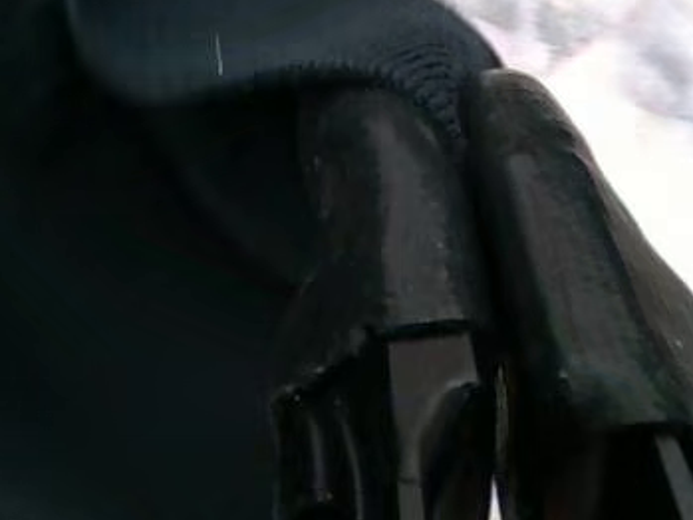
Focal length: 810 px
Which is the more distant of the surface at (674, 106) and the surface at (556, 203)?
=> The surface at (674, 106)
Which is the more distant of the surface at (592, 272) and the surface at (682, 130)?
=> The surface at (682, 130)
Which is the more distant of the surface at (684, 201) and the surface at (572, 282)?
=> The surface at (684, 201)
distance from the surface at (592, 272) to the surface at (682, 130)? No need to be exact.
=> ~35 in
